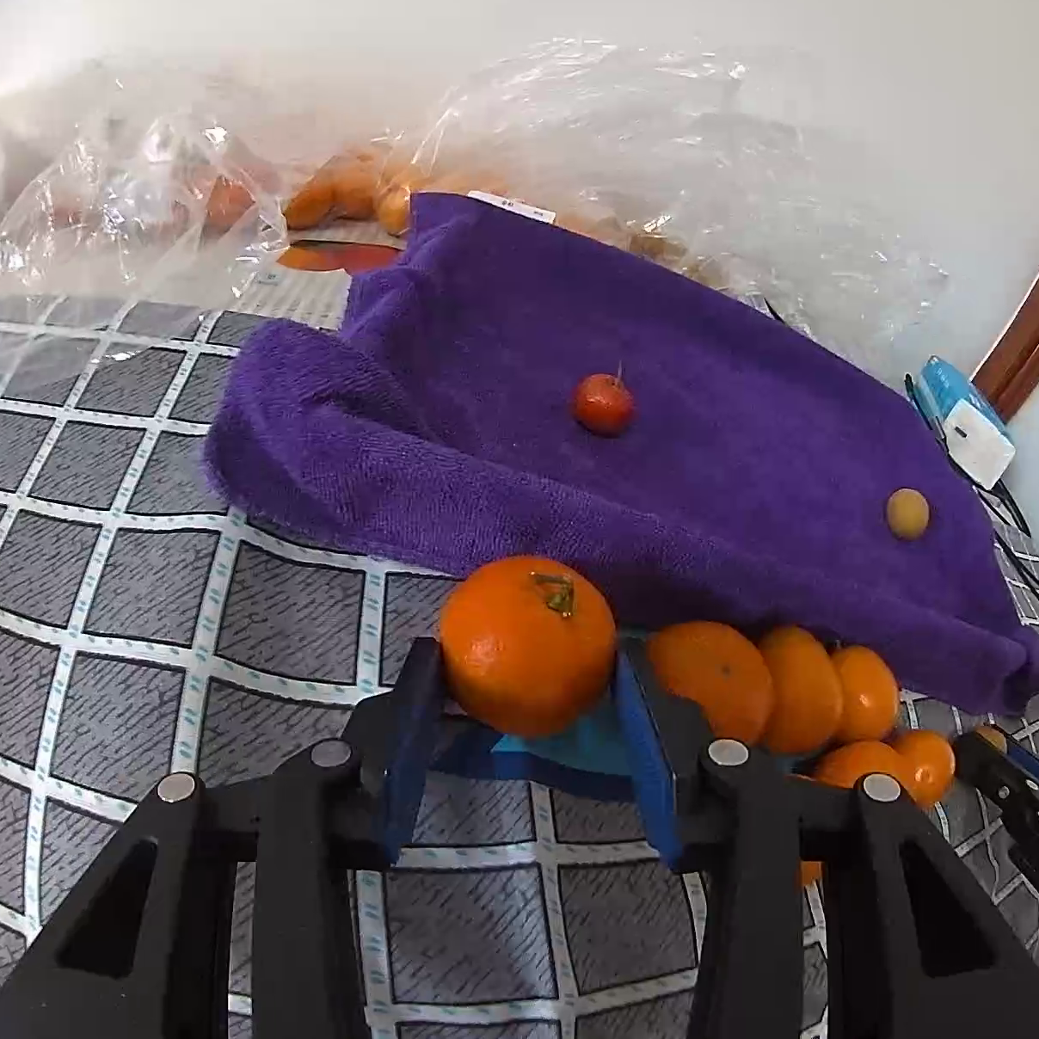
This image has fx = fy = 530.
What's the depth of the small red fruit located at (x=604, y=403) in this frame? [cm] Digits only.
19.4

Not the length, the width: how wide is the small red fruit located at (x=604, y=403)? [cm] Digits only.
2.4

